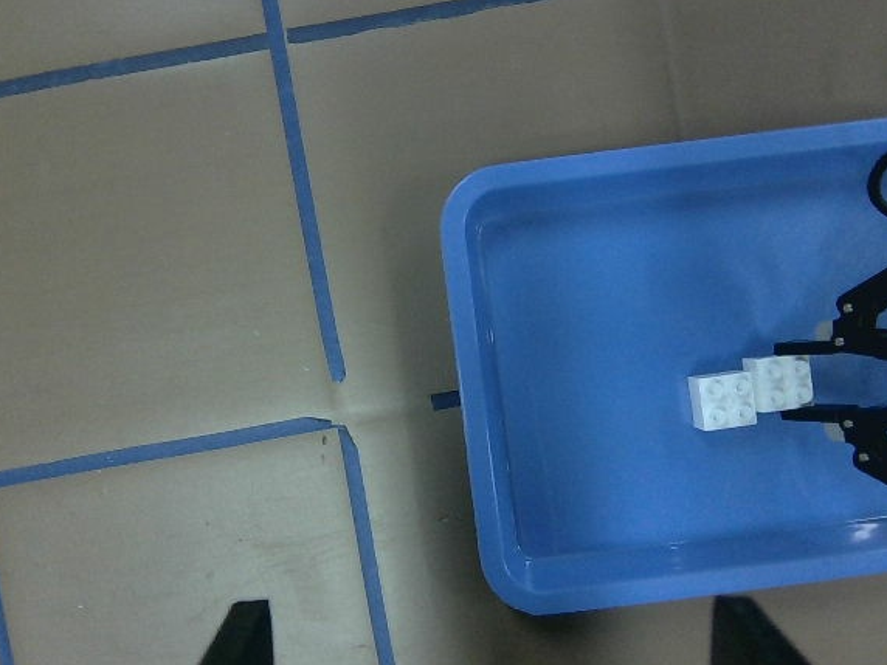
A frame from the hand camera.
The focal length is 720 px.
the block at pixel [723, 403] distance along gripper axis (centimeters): 27
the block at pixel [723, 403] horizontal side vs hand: right
